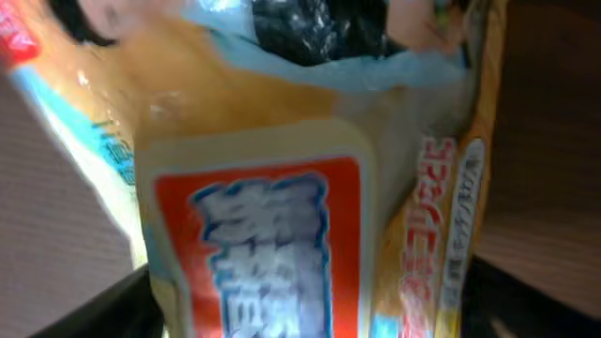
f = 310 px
Distance, the point at <38, 129> to the point at <591, 207> in centimeters? Return JSON. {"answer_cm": 19.0}
Find the distance between the point at <501, 322> and the camera. Use centimeters. Return JSON. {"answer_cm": 6.0}
Please compute the straight-line distance between the point at <497, 128> and the point at <56, 238>. Use centimeters. Return JSON. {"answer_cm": 16.7}
Check whether the distance from the camera to the point at <38, 129> is below 5.3 cm. Return JSON. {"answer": false}
Camera-to-point at <492, 126> range in centimeters? Return JSON. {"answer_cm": 9.2}
The point at <109, 234> — depth in centimeters? Return JSON. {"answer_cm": 11.9}
Could you work out the distance between the point at <501, 322> and the point at <492, 126> in centimeters? Return JSON. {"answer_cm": 5.7}
How far into the scene is the point at <56, 238>, counting from the camera in centimeters? Return JSON. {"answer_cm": 12.2}
